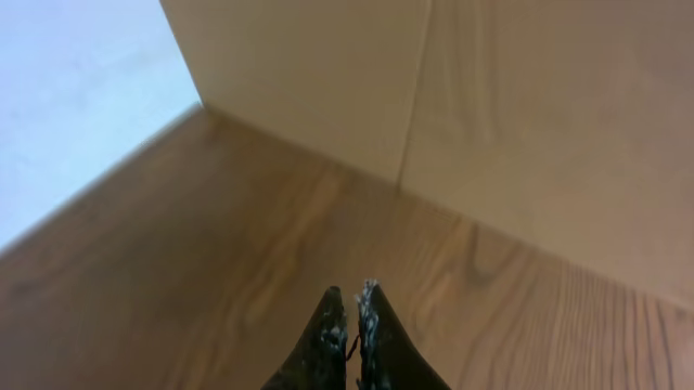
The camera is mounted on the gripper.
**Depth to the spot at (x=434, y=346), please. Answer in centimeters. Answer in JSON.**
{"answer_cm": 40.5}

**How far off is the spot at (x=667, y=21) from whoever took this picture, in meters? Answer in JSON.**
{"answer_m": 0.246}

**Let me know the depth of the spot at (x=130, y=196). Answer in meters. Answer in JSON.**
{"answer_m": 0.547}

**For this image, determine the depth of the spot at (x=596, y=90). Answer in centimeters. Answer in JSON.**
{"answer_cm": 30.1}

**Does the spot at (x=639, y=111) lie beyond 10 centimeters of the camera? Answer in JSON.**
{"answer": true}

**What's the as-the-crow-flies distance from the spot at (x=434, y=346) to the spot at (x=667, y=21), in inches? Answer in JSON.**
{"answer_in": 14.2}

